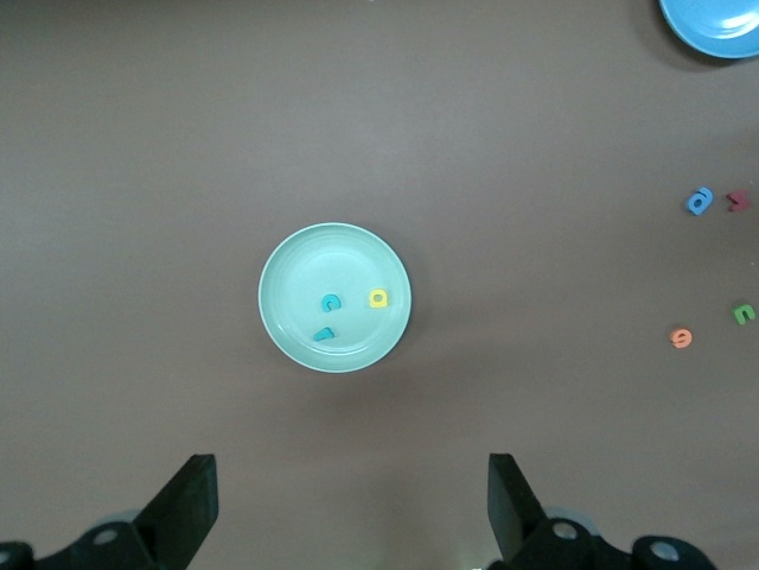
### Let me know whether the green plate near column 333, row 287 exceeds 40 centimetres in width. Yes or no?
no

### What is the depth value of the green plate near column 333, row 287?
Close to 613 millimetres.

